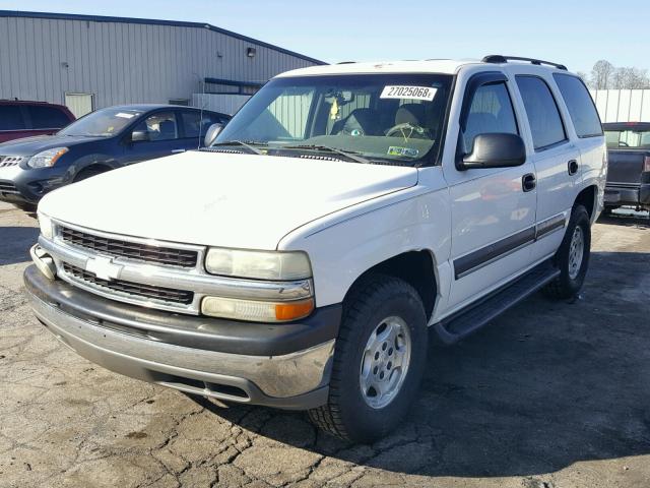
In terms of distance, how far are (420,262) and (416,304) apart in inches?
11.5

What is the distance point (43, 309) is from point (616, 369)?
3597mm

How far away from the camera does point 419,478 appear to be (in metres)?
3.18

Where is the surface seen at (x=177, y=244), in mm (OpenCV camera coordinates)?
(-635, 2, 2957)

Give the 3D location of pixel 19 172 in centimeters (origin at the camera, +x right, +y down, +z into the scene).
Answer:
(-390, -91, 878)

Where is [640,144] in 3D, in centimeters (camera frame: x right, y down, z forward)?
(485, -152, 1058)

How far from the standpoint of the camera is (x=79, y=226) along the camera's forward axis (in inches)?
132

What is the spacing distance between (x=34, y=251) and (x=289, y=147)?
1590 mm

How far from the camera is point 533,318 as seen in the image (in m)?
5.70

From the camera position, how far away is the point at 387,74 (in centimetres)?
439

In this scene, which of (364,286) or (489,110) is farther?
(489,110)

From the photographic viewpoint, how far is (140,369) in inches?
121

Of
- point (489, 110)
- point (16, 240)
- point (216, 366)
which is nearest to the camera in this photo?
point (216, 366)

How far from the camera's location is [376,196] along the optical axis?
3.34 metres

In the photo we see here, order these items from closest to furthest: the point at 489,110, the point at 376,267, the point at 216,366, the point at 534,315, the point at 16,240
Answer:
the point at 216,366 < the point at 376,267 < the point at 489,110 < the point at 534,315 < the point at 16,240

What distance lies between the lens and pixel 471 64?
4.42m

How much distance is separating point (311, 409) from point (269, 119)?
2224 millimetres

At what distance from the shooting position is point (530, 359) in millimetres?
4766

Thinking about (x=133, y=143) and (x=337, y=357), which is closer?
(x=337, y=357)

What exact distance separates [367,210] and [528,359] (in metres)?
2.21

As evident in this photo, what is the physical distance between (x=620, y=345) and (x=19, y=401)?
13.4ft

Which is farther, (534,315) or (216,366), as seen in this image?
(534,315)

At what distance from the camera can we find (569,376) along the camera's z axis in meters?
4.46
